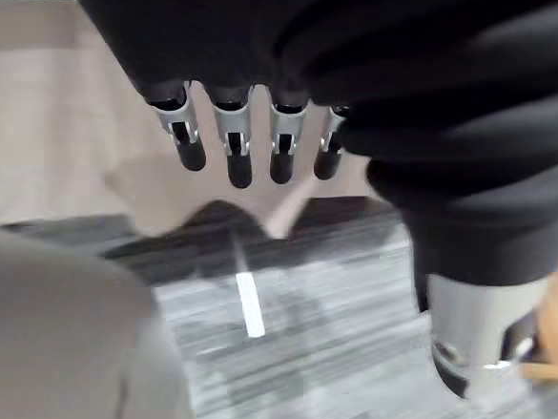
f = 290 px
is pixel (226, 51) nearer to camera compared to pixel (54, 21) yes
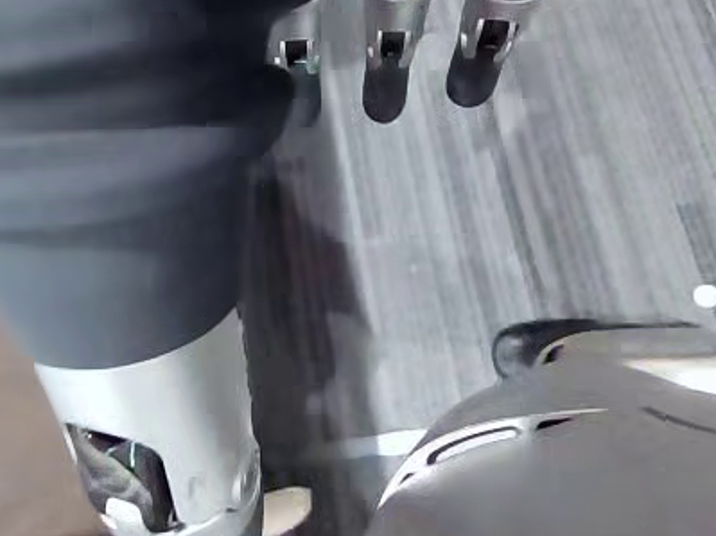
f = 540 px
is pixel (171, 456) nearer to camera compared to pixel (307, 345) yes
